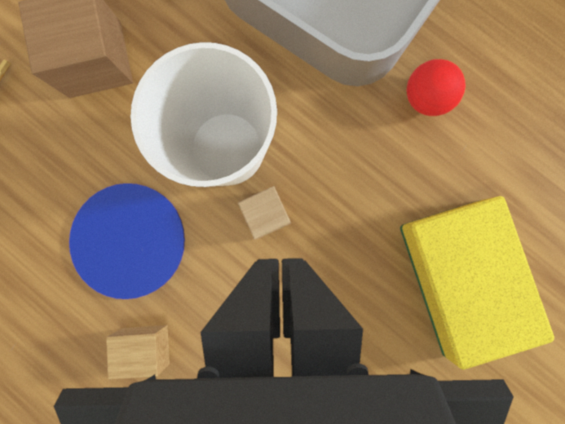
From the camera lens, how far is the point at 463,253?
28.5 centimetres

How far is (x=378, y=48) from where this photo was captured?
1.069 feet

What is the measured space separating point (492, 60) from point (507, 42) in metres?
0.019

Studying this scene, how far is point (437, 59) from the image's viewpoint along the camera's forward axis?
0.295 meters

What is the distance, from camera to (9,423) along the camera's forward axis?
0.315m

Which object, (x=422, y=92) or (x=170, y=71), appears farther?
(x=422, y=92)

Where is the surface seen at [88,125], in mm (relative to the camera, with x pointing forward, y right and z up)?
(329, -152, 67)

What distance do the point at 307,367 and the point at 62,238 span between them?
11.11 inches

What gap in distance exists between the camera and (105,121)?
1.078 feet

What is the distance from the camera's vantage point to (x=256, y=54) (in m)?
0.330

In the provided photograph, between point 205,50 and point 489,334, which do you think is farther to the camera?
point 489,334

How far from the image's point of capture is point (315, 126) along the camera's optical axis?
32.6 cm

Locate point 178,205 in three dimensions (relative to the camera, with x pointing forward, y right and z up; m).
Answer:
(0.323, -0.080, 0.005)

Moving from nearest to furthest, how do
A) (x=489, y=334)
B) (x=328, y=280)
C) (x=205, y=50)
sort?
(x=205, y=50) < (x=489, y=334) < (x=328, y=280)

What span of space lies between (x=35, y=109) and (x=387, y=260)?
298 mm

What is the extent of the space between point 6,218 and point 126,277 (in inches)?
4.18

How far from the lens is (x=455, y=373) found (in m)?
0.312
